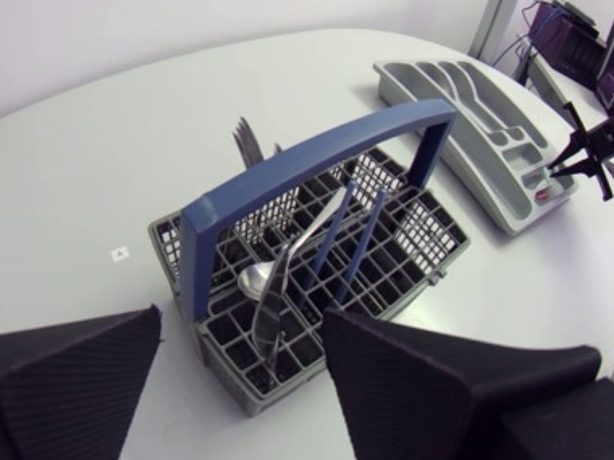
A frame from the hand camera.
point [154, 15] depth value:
0.52 m
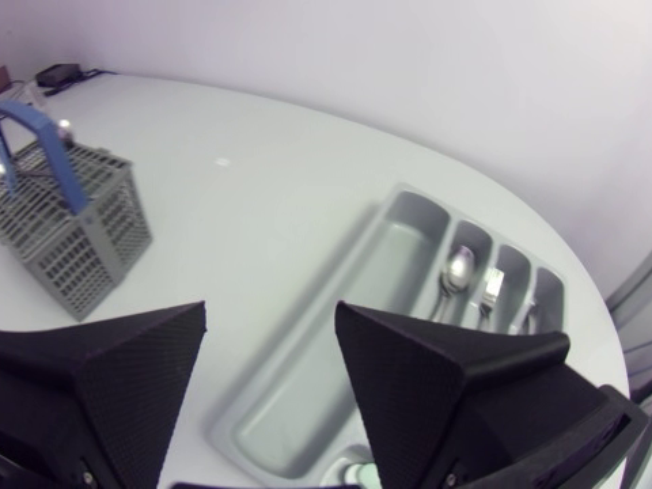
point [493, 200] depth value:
0.51 m
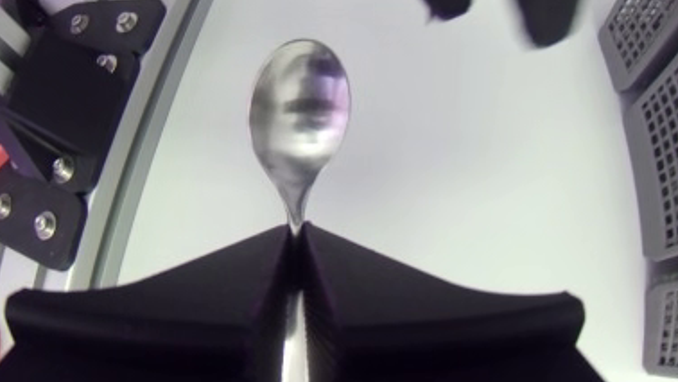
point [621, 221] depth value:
0.18 m
